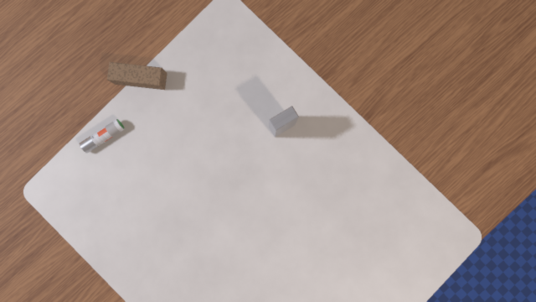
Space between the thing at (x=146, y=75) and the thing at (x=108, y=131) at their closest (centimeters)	4
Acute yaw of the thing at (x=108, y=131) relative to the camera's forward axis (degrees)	55
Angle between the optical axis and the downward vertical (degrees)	4
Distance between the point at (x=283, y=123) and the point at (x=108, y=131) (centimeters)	20
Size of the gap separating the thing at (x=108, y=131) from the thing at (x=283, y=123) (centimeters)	17
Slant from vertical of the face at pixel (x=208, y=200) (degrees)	90
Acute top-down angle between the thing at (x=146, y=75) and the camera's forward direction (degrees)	85
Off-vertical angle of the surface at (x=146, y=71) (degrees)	90
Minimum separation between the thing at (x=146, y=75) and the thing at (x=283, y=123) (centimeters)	13
